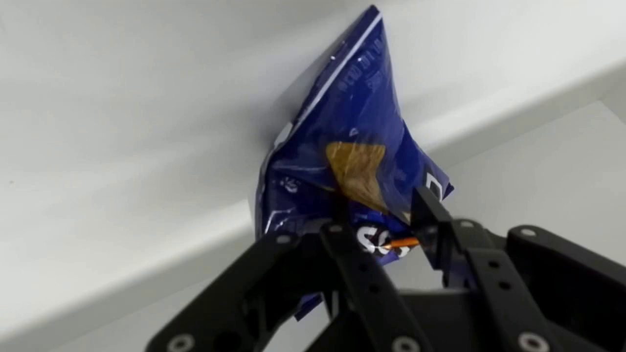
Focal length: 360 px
Input: Which is nearer in depth, the blue packet at 342,161 or the point at 194,196? Return JSON.
Output: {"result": "blue packet at 342,161"}
Input: Which is nearer in depth, the point at 227,48 or the point at 506,31? Return JSON.
Output: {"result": "point at 227,48"}
Input: Which is nearer in depth, the point at 493,166 or the point at 294,193? Return JSON.
Output: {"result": "point at 294,193"}
Input: What's the as-the-crow-flies distance from the point at 194,196 to the point at 133,122 (centimetres)? Return JSON.
Output: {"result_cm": 7.2}
Input: What distance is the point at 133,122 from the camera at (centimetres)? Return JSON.
Output: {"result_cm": 14.5}
